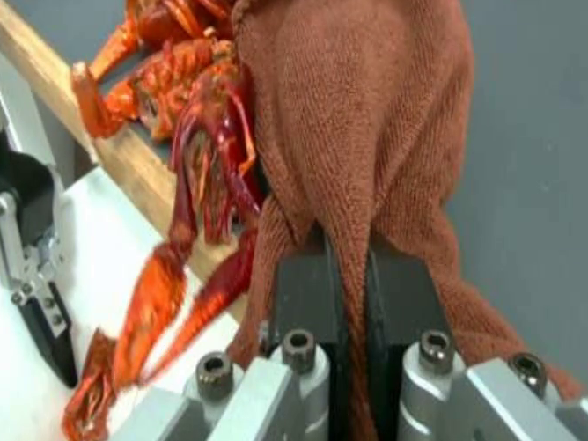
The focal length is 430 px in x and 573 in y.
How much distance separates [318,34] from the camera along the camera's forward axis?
0.161 meters

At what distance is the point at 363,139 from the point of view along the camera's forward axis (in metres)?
0.134

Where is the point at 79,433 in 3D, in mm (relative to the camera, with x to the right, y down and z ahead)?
(-141, 105, 282)

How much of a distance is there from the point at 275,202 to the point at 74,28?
6.39 inches

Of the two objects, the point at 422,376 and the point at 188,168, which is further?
the point at 188,168

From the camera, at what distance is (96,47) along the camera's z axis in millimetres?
225

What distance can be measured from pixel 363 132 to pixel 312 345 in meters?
0.065

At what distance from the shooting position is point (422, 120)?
14.7 cm

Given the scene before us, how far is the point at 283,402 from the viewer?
75 mm

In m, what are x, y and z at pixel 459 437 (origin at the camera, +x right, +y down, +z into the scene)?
(0.031, 0.031, 0.080)

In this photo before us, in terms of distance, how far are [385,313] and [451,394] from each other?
0.068 ft

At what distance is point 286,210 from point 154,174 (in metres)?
0.066

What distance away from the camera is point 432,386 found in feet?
0.271

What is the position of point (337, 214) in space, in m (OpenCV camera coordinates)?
(0.013, -0.001, 0.122)

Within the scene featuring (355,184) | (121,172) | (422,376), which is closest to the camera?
(422,376)

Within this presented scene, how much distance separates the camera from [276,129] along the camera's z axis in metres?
0.154

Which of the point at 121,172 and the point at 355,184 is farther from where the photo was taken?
the point at 121,172

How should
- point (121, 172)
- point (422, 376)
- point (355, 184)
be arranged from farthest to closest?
point (121, 172) > point (355, 184) > point (422, 376)

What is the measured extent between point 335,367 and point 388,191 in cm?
6.2

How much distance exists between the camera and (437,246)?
14.1cm

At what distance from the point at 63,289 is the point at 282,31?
0.223 m

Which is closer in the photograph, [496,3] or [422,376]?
[422,376]

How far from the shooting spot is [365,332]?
10.8cm
